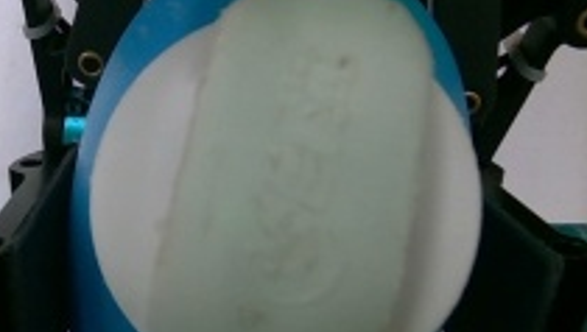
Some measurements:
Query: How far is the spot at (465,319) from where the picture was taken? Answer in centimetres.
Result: The spot at (465,319) sits about 9.8 centimetres away.
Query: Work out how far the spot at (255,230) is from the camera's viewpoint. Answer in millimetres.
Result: Roughly 65 millimetres.
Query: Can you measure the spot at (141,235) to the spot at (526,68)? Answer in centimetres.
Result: Around 9.2 centimetres, point to point.
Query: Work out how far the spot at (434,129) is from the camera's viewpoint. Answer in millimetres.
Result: About 73 millimetres from the camera.
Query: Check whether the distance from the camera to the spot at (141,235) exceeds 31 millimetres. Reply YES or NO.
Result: YES
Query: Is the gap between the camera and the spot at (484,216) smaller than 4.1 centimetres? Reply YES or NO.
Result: NO
